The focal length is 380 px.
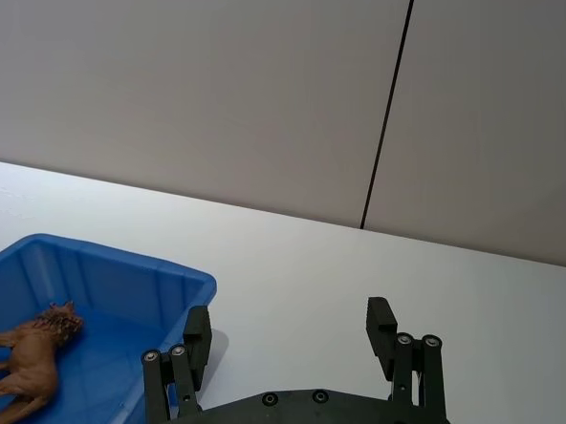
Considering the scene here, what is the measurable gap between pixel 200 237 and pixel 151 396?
345 millimetres

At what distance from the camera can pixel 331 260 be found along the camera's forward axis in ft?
1.470

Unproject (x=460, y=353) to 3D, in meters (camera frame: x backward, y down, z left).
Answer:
(-0.338, 0.128, -0.160)

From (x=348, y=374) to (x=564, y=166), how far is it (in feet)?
1.131

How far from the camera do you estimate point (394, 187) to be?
486mm

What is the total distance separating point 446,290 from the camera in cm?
41.4

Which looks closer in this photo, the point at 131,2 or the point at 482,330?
the point at 482,330

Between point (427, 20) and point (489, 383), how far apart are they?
354 millimetres

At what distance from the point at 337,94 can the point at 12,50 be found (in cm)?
44.8

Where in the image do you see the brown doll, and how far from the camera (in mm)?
(31, 365), 262 mm

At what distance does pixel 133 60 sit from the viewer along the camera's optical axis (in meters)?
0.486

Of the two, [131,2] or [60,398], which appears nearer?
[60,398]

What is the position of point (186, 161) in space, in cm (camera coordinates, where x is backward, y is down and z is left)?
(-53.8, -7.2, 13.8)

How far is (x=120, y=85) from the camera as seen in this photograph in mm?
506

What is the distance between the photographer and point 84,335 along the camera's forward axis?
0.316 metres

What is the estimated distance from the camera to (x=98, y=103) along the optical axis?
0.525 metres

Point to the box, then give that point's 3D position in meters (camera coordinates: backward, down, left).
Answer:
[97,257], at (-0.310, 0.038, 0.155)

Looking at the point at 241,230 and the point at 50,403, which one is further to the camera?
the point at 241,230

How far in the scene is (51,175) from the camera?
1.882 ft
